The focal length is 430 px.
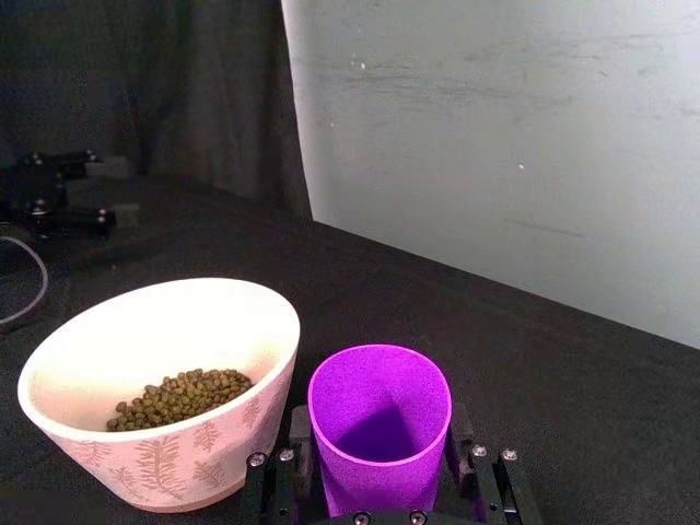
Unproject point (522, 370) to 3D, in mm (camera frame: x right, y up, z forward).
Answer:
(126, -78, 312)

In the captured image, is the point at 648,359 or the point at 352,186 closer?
the point at 648,359

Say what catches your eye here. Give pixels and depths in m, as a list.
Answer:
- beans [181,396]: 0.268 m
- bowl [160,389]: 0.271 m
- cup [381,428]: 0.174 m

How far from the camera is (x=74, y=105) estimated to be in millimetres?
713

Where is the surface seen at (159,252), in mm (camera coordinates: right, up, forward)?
(-226, 13, 510)

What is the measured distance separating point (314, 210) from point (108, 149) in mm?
438

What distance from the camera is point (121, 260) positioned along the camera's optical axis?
489mm

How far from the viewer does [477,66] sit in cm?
64.4

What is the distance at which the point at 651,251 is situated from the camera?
573mm

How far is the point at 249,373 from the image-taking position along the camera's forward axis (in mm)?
283

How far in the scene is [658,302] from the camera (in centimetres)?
58.9

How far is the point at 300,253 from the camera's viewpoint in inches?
19.24

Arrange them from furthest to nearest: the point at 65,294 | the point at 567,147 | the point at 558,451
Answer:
the point at 567,147 → the point at 65,294 → the point at 558,451

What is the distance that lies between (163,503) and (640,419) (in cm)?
27.8

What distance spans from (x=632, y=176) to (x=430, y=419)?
0.550 m

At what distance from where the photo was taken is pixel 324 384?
0.161 metres

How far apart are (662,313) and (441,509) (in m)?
0.535

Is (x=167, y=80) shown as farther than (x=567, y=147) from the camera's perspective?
Yes
